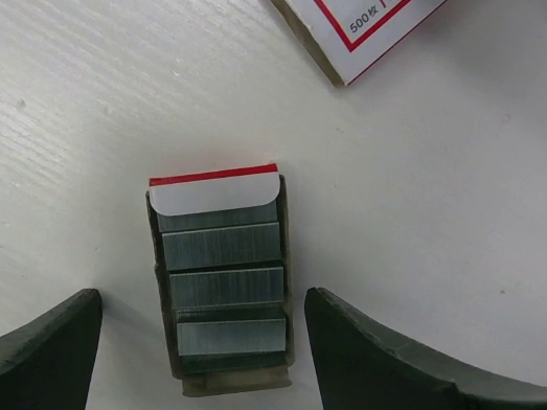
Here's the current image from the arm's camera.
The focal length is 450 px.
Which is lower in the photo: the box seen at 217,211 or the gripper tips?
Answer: the gripper tips
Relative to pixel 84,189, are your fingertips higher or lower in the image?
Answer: lower
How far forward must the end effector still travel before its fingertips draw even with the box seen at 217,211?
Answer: ~1.2 cm
